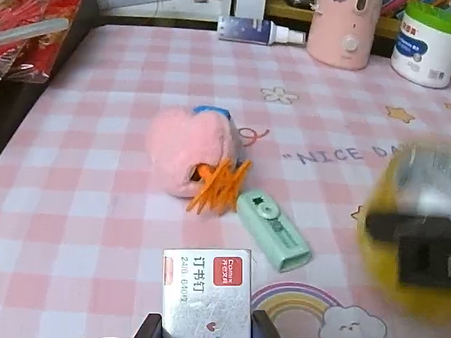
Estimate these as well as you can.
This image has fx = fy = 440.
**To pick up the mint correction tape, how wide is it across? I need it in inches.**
1.1 inches.

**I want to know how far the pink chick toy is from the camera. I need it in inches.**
11.2 inches.

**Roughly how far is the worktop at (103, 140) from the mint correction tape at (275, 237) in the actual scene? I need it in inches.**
7.0 inches.

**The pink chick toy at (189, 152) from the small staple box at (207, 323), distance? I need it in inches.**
6.6 inches.

